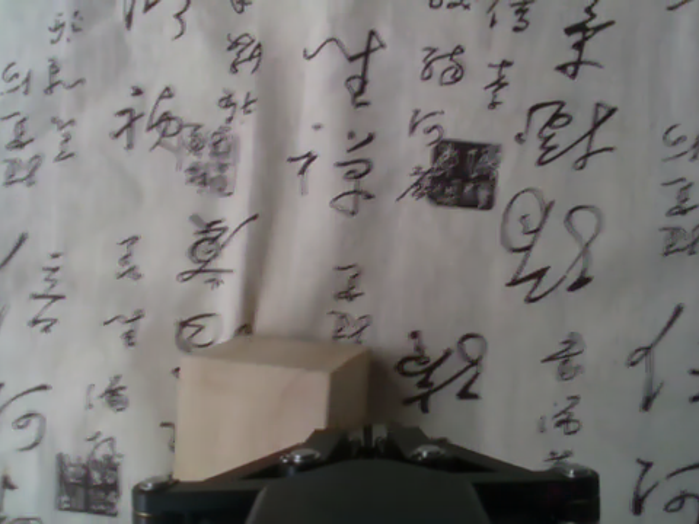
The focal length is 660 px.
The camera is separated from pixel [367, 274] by 308 mm.
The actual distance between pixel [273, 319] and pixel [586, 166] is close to 162 mm.
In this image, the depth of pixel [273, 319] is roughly 313 mm.
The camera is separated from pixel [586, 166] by 297 mm.
